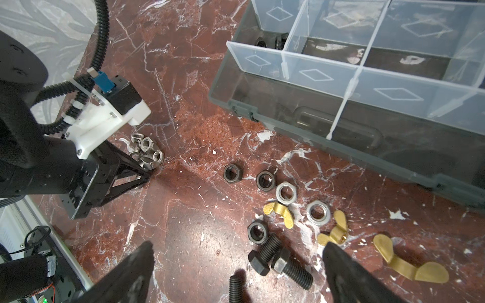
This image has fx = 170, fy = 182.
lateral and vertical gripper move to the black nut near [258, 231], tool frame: right 0.030 m and down 0.091 m
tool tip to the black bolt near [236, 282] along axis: 0.054 m
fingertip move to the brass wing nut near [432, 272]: right 0.166 m, down 0.060 m and forward 0.022 m
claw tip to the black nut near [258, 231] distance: 0.130 m
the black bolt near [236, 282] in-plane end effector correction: right 0.002 m and down 0.132 m
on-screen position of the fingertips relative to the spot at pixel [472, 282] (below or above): above
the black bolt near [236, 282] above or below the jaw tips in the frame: below
